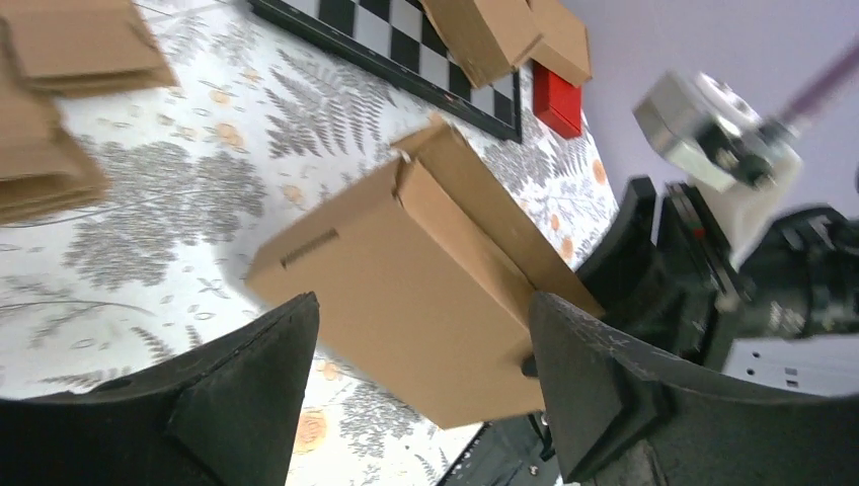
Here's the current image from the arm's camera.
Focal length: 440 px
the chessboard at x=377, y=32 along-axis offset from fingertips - 305 mm.
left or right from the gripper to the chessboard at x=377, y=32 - Left.
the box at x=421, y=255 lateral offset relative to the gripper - 3 mm to the left.
